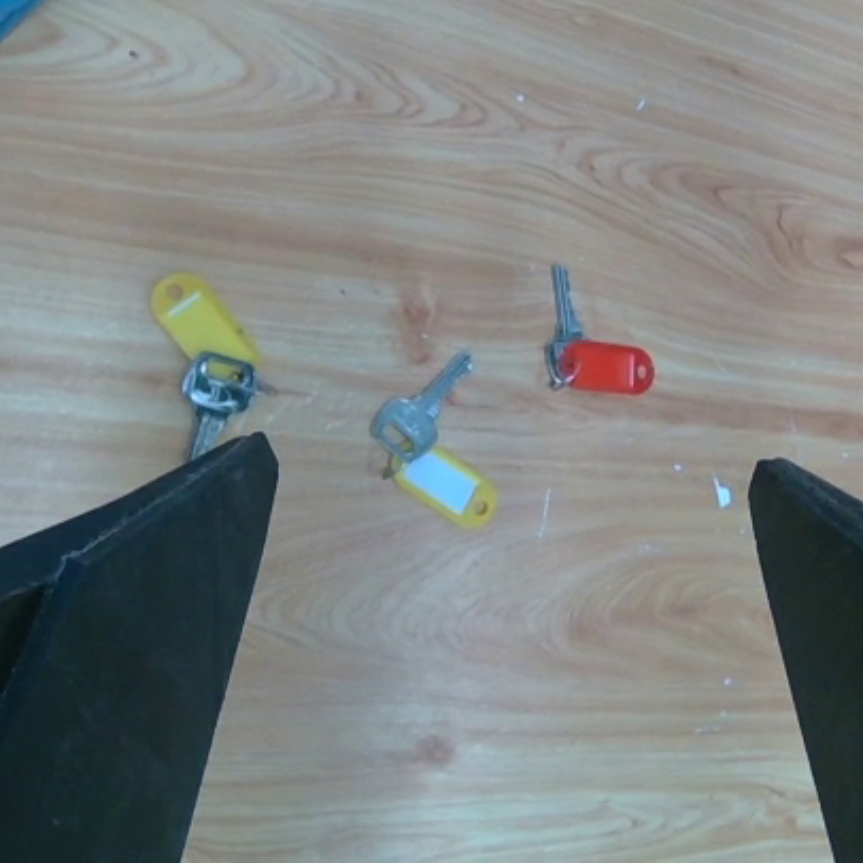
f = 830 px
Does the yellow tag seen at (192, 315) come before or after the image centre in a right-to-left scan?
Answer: After.
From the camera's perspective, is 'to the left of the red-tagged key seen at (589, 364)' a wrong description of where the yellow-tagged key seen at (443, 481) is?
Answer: No.
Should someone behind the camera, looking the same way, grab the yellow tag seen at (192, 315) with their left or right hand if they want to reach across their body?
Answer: Right.
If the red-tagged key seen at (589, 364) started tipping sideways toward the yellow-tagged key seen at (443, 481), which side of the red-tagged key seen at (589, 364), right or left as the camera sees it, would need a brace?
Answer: Left.
